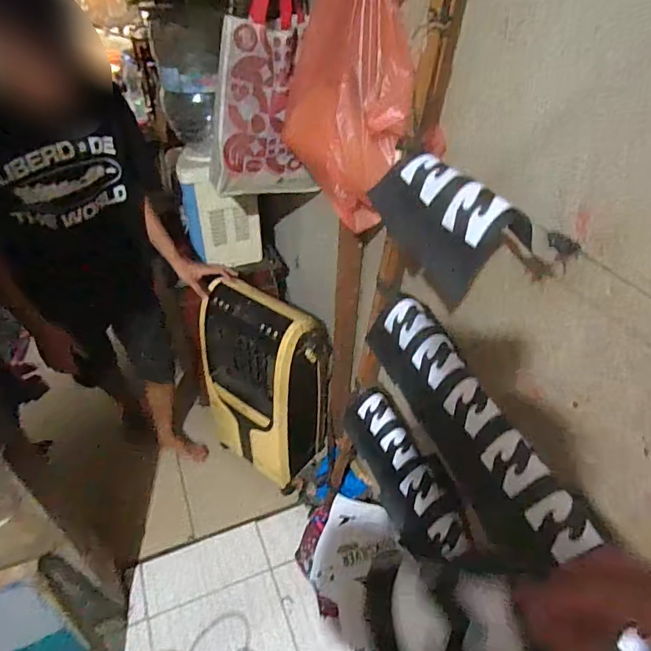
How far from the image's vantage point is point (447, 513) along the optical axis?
880 millimetres

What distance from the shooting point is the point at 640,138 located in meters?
0.512

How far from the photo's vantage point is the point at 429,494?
35.65 inches

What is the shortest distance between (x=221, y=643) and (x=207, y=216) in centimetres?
137.1

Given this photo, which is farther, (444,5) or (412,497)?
(412,497)

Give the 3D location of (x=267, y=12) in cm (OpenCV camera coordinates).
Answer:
(-13.0, -68.7, 104.7)

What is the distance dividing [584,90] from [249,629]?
1.588 m

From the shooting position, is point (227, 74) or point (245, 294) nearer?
point (227, 74)

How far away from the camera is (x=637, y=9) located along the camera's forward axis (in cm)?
49.1

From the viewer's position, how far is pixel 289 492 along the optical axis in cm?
175.8

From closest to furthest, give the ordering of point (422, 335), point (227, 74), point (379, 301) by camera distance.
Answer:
point (422, 335) → point (379, 301) → point (227, 74)

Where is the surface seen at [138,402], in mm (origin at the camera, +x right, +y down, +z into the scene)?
(-726, 302, 1776)

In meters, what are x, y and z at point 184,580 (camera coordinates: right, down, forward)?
(-0.473, 0.856, 1.512)

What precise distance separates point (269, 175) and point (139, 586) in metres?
1.375

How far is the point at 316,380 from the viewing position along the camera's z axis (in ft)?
5.058

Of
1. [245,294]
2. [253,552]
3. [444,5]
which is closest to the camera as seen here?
[444,5]

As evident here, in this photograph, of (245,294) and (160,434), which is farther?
(160,434)

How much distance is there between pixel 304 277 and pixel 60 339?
890 mm

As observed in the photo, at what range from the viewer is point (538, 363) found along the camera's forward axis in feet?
2.357

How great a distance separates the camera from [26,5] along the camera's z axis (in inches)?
33.93

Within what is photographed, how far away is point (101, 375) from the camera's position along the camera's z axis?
1.655 metres

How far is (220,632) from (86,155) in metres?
1.435

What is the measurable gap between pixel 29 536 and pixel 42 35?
1077 mm
